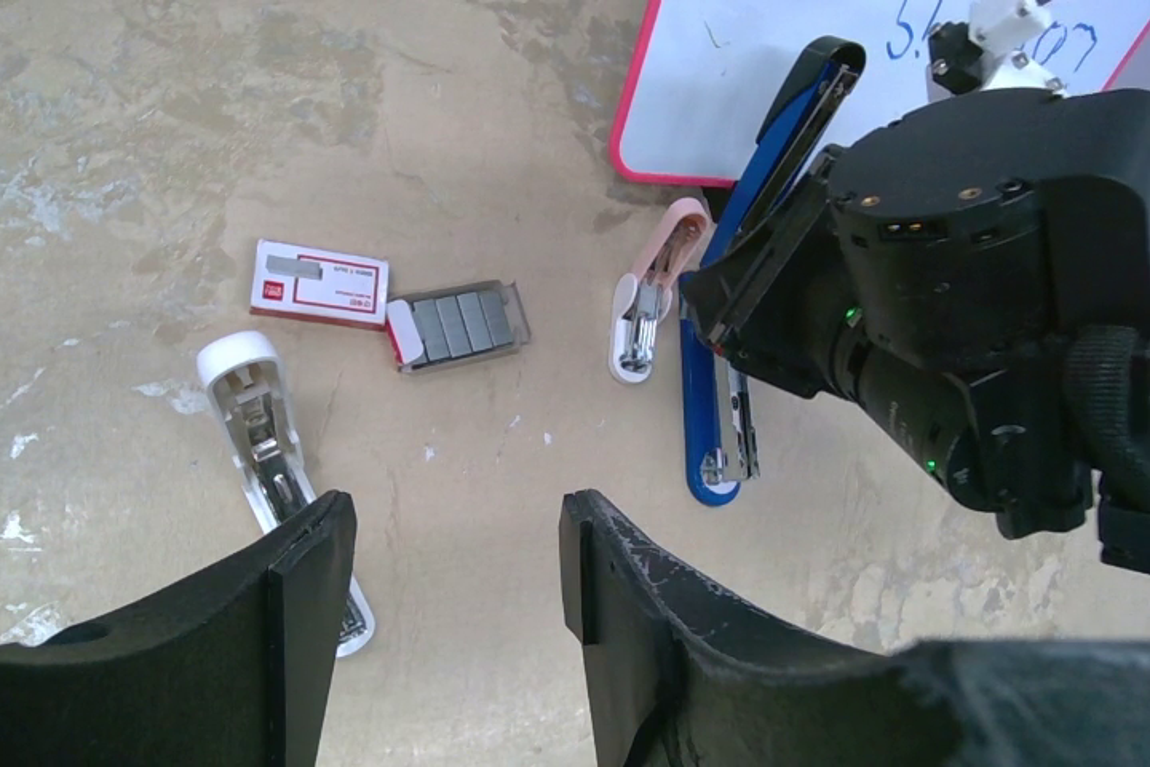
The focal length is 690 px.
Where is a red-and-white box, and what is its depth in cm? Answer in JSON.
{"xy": [320, 286], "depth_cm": 35.6}
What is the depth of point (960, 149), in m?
0.169
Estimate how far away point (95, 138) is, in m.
0.347
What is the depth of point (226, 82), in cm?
37.7
